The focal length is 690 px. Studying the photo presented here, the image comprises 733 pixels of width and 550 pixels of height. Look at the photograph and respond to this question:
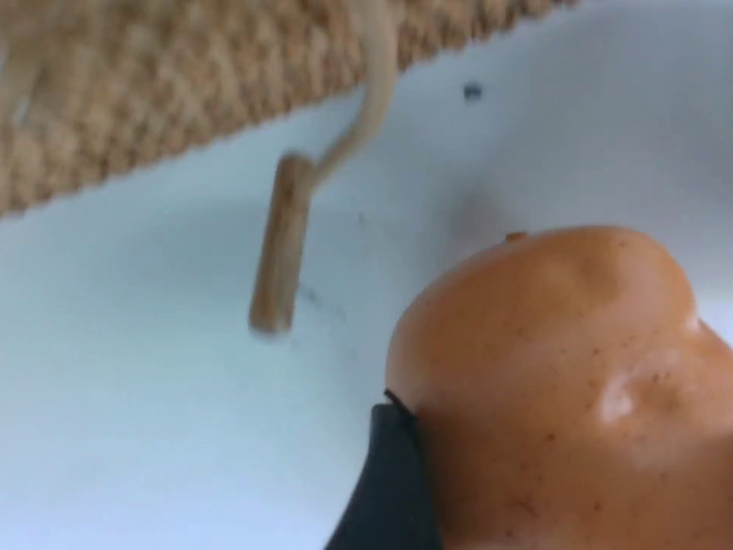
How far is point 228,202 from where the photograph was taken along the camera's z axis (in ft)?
0.521

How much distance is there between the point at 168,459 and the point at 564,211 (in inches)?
4.26

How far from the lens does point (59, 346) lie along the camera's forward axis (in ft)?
0.527

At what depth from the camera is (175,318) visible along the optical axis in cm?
16.0

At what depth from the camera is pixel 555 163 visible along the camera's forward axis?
0.158m

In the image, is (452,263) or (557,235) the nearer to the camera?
(557,235)

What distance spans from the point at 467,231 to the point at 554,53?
4.4cm

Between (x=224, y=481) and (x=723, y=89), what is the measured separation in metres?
0.143

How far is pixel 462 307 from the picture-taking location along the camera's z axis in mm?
103

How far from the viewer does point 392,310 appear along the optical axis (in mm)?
159

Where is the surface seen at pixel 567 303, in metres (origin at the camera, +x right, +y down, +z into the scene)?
(0.027, 0.004, 0.096)

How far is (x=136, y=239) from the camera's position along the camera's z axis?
0.523ft

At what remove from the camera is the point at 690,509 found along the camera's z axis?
93 millimetres

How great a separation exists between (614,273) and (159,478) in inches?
4.53

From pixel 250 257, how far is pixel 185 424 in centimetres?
4.2

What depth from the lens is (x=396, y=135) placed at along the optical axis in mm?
158

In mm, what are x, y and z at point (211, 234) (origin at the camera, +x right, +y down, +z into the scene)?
(-36, -9, 159)

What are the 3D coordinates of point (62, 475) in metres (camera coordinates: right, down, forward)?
(-0.073, 0.048, 0.162)

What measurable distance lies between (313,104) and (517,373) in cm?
8.6

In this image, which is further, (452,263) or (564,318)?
(452,263)

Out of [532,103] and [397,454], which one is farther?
[532,103]
